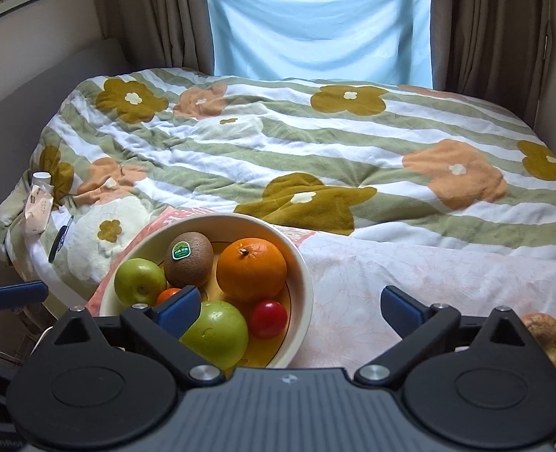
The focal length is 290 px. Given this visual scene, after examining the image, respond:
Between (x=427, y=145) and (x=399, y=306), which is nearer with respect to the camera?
(x=399, y=306)

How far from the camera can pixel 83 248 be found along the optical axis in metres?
0.584

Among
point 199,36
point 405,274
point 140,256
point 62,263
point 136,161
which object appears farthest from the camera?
point 199,36

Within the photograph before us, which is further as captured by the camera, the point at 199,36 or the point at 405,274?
the point at 199,36

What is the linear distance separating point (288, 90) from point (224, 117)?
26.2cm

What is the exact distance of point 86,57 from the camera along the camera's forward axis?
1.023 m

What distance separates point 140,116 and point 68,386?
3.763 ft

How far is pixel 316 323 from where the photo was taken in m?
0.241

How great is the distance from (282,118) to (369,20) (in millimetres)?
766

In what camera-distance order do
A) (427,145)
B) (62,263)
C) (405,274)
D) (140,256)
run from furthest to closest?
(427,145) → (62,263) → (140,256) → (405,274)

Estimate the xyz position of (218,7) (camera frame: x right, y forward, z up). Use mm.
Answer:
(-322, 1163, 1131)

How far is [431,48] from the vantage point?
3.293ft

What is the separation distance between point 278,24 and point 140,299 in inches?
56.39

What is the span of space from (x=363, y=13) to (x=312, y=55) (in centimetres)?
34.6

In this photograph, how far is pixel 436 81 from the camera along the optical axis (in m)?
1.097

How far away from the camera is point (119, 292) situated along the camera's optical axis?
0.760 ft

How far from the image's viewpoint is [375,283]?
0.257m

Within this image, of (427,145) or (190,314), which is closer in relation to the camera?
(190,314)

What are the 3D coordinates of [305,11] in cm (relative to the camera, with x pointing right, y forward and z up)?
(12.1, 110.1, 102.9)

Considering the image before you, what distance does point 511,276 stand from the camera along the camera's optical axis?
0.235 meters

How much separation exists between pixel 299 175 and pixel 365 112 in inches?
14.34

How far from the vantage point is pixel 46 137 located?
77.6 cm

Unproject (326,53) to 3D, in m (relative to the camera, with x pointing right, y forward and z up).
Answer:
(0.232, 1.232, 0.852)
